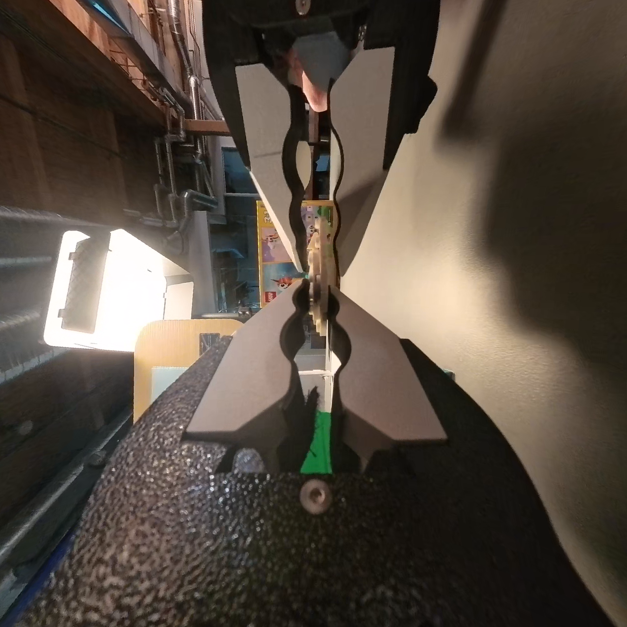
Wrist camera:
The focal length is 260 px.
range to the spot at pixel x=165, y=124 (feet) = 14
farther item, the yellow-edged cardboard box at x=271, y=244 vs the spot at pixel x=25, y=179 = spot at pixel x=25, y=179
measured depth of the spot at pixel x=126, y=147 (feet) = 13
